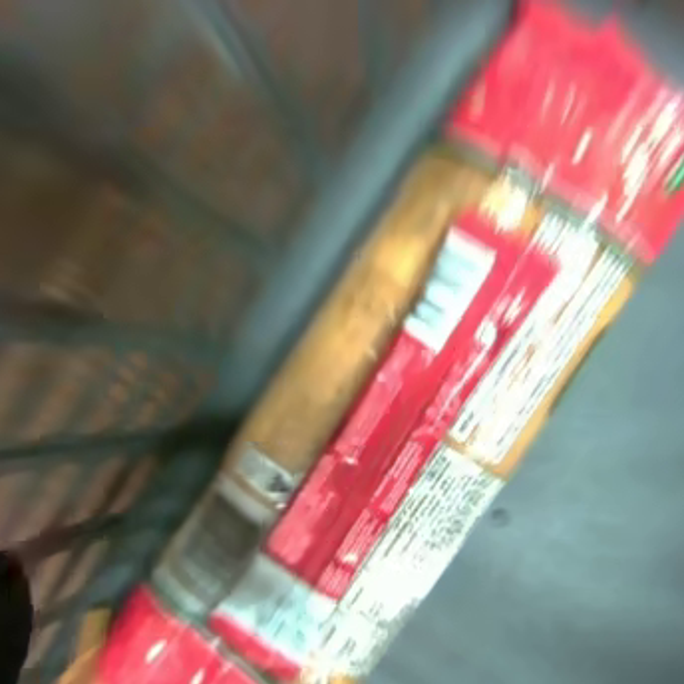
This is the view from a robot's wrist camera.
fingertip plane to the packet at <440, 398> (centimeters): 10.2
the packet at <440, 398> lateral offset from jaws (centimeters; count right as positive): 2.5
